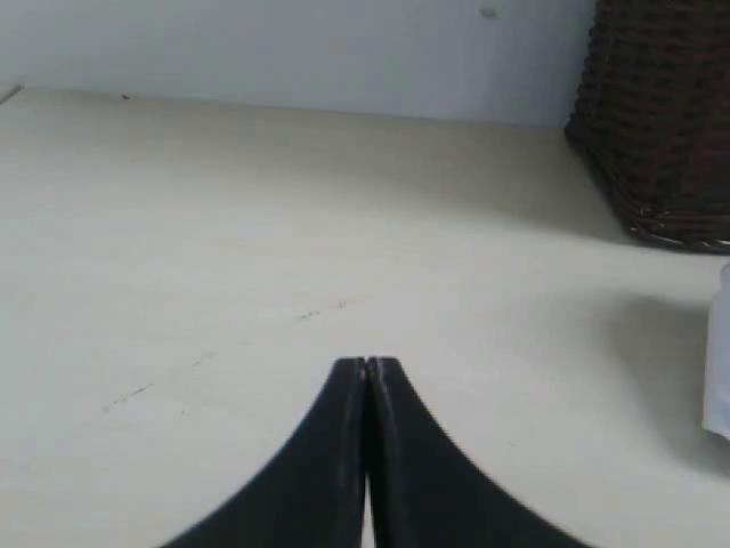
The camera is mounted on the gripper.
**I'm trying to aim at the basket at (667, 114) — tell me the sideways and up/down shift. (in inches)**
9.5 inches to the right, then 0.5 inches up

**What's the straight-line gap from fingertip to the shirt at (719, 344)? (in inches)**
Roughly 12.0 inches

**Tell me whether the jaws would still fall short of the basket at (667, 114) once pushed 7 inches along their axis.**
Yes

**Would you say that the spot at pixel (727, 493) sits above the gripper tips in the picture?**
No

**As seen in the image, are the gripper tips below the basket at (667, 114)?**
Yes

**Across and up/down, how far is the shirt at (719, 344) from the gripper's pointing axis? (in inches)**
8.3 inches to the right, then 3.9 inches down

